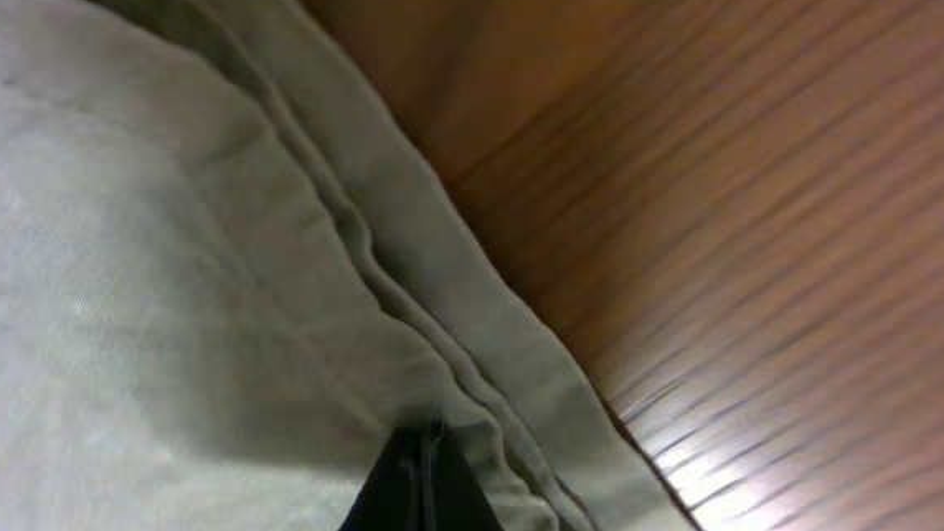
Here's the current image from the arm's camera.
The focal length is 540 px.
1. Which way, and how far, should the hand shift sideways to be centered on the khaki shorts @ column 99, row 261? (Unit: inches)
left by 2.3
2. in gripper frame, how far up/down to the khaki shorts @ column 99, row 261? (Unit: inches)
up by 1.3
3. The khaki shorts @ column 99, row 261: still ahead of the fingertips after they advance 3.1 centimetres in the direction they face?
No
